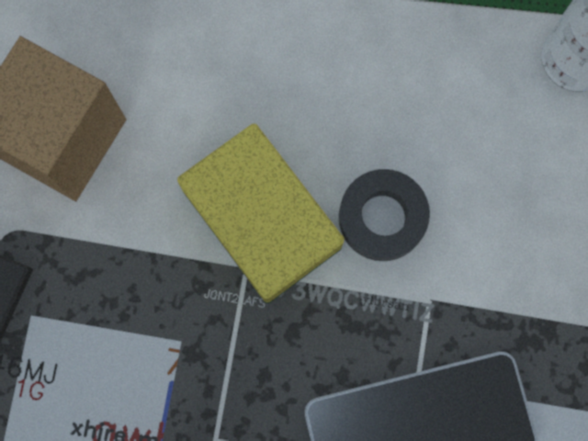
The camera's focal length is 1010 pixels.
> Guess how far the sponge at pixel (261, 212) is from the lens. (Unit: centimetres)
69.1
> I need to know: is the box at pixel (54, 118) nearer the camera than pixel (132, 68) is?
Yes
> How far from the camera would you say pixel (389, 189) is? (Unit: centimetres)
71.1
